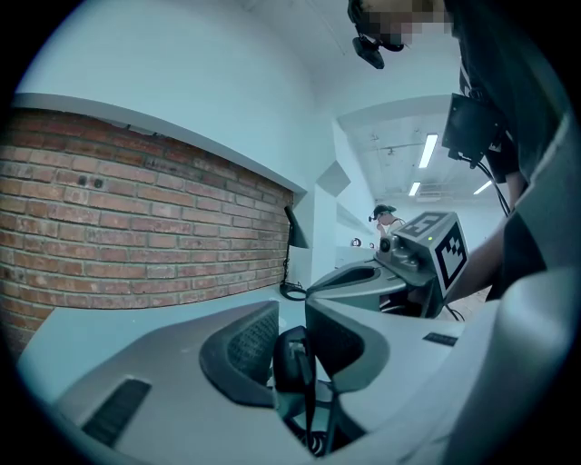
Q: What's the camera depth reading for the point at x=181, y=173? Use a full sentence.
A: The point at x=181, y=173 lies at roughly 45.7 cm from the camera.
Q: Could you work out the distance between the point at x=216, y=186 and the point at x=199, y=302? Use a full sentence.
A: The actual distance between the point at x=216, y=186 and the point at x=199, y=302 is close to 54.0 cm.
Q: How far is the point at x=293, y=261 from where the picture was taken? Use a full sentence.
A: The point at x=293, y=261 has a depth from the camera of 99.6 cm.
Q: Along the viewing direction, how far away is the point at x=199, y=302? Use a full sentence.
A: The camera depth at the point at x=199, y=302 is 49.9 cm.
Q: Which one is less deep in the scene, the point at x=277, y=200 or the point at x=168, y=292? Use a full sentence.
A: Checking the point at x=277, y=200 against the point at x=168, y=292, the one with less depth is the point at x=168, y=292.
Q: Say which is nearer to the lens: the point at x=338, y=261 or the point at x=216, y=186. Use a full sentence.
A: Of the point at x=338, y=261 and the point at x=216, y=186, the camera is closer to the point at x=216, y=186.
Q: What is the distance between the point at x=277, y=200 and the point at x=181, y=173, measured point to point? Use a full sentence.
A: Measured point to point, the point at x=277, y=200 and the point at x=181, y=173 are 58.9 cm apart.
